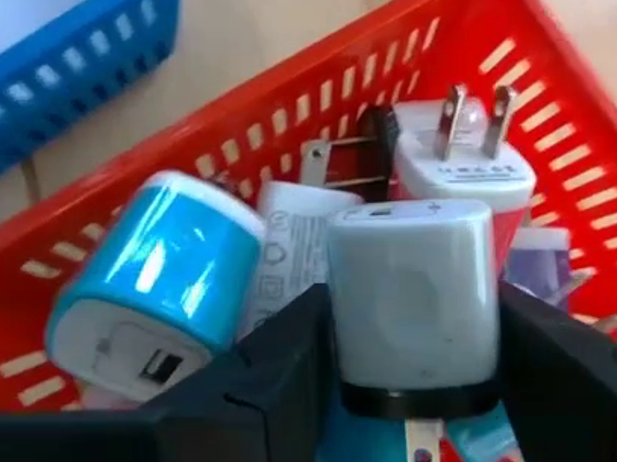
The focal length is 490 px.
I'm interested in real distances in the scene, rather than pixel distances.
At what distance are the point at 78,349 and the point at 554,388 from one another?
8.5cm

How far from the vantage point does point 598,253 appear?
13.4cm

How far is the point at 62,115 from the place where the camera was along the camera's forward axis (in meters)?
0.150

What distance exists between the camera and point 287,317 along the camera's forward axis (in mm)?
87

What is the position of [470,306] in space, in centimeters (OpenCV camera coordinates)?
(2.8, 1.3, 8.2)

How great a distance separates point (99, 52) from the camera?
13.0 cm

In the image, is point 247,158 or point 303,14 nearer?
point 247,158

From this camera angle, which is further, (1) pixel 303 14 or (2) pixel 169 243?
(1) pixel 303 14

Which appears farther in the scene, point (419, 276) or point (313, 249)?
point (313, 249)

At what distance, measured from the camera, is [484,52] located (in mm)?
132

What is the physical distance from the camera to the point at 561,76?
0.390 ft

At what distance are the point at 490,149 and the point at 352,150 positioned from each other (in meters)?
0.041

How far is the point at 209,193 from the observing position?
0.351 ft

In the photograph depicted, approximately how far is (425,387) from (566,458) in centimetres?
2.5

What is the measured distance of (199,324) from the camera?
0.313ft

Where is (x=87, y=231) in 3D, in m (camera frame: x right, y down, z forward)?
(-0.049, 0.000, 0.118)

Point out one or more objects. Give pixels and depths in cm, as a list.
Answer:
- white plastic charger block (411, 305): 8.4 cm

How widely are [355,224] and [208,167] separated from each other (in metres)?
0.052
